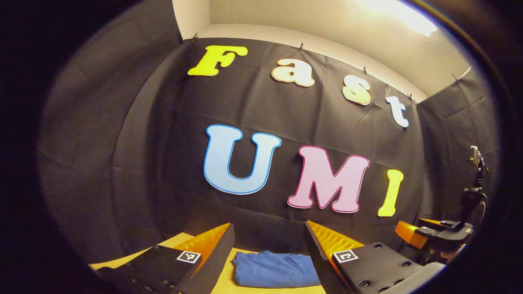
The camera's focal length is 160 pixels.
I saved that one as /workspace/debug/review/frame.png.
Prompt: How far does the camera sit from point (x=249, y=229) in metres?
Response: 0.540 m.

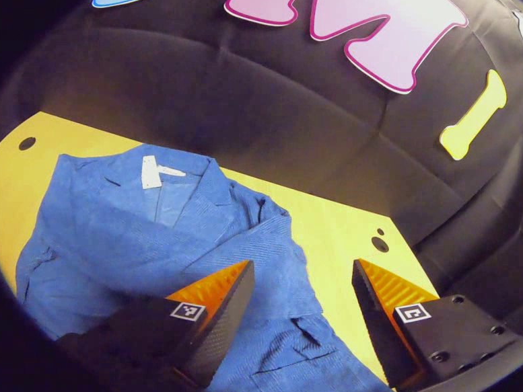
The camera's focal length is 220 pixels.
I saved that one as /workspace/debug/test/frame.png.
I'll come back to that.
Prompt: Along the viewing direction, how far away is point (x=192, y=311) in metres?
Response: 0.080 m.

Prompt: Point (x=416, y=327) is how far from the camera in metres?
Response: 0.051 m.

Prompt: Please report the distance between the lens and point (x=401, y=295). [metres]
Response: 0.082 m.

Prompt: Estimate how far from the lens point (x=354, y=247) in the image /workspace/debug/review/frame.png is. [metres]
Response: 0.068 m.

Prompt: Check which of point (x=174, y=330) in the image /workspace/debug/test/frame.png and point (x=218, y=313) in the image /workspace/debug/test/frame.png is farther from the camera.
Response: Point (x=218, y=313) in the image /workspace/debug/test/frame.png.

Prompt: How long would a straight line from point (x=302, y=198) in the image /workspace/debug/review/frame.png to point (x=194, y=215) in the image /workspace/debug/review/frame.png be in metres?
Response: 0.460 m.

